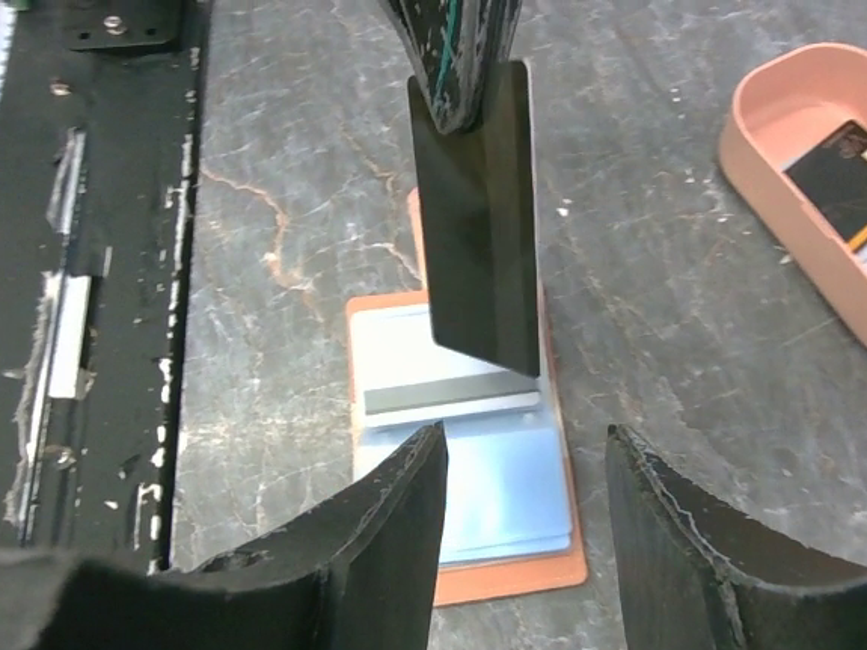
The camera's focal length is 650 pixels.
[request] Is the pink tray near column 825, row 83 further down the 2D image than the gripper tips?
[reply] no
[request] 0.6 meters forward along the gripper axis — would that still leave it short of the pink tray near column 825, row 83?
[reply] no
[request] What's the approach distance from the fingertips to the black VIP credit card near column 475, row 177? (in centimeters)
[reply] 7.6
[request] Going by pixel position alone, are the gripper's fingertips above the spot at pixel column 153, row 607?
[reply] yes
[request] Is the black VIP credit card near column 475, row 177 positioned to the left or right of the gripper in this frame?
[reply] left
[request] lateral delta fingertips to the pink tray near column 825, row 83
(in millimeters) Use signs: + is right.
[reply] 177
